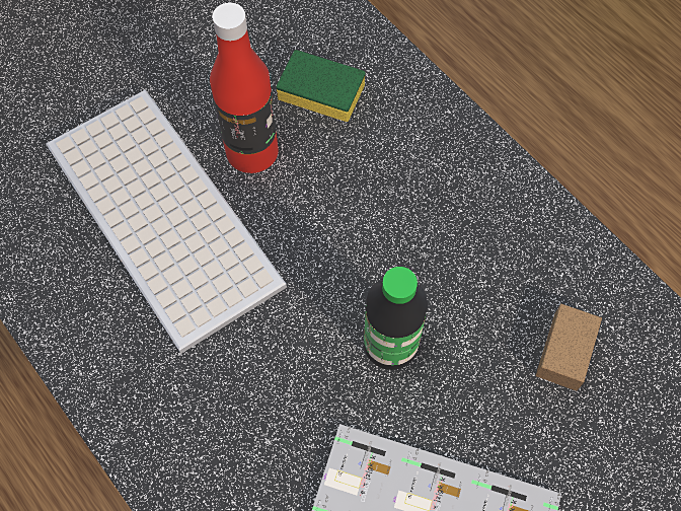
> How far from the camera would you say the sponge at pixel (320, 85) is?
About 1.026 m.
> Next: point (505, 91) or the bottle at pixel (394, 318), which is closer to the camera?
The bottle at pixel (394, 318).
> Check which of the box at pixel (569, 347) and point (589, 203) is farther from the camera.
Point (589, 203).
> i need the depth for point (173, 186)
About 0.982 m.
